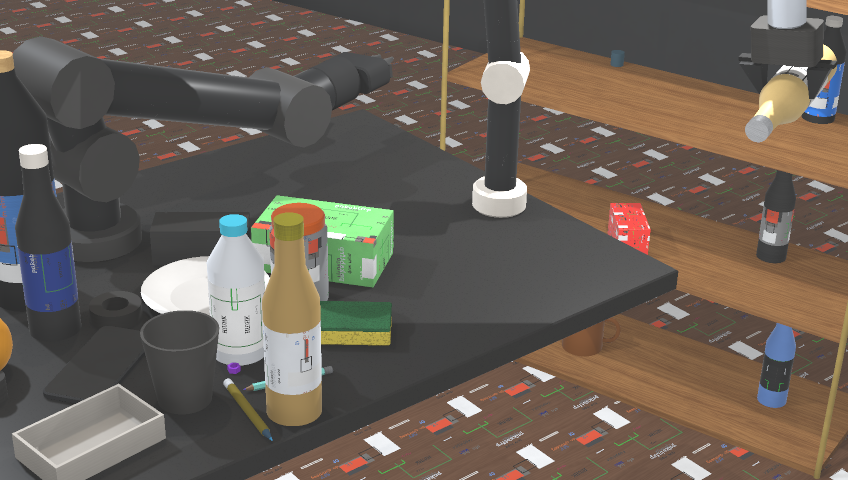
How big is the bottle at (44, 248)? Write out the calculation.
True size ≈ 23.6 cm
Opposite edges: (32, 144), (56, 340)
Size in the image = √((56 - 32)² + (340 - 144)²) = 197 px
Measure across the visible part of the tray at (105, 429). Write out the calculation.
True size ≈ 13.8 cm
Opposite edges: (26, 466), (152, 408)
Size in the image = √((152 - 26)² + (466 - 408)²) = 139 px
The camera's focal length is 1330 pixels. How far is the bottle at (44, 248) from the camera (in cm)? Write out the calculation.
Depth = focal length × true size / size in the image = 1330 × 23.6 / 197 = 159.3 cm
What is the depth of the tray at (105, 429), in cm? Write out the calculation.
Depth = focal length × true size / size in the image = 1330 × 13.8 / 139 = 132.0 cm
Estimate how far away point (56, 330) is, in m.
1.547
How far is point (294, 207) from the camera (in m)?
1.606
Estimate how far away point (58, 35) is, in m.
4.791
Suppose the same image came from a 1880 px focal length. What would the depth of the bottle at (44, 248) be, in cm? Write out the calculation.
Depth = focal length × true size / size in the image = 1880 × 23.6 / 197 = 225.2 cm
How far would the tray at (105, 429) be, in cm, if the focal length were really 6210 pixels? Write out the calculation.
Depth = focal length × true size / size in the image = 6210 × 13.8 / 139 = 616.5 cm
